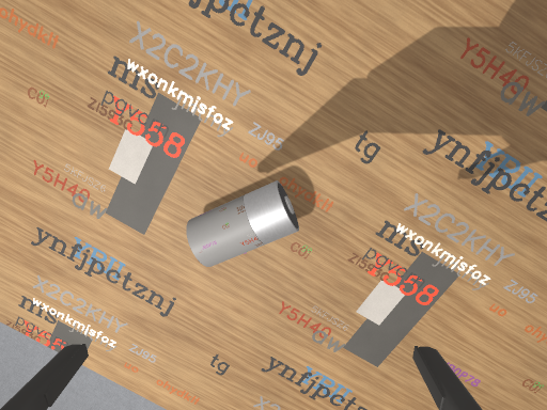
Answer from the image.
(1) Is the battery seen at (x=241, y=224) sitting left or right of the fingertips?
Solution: left
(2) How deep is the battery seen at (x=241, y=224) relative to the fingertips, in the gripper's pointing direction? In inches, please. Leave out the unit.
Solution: 3.2
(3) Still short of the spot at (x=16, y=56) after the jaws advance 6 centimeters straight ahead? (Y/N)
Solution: Y.
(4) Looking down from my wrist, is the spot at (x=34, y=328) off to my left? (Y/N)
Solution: Y.
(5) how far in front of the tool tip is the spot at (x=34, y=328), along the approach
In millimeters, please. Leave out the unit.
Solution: 120
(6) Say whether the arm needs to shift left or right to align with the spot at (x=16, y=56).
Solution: left
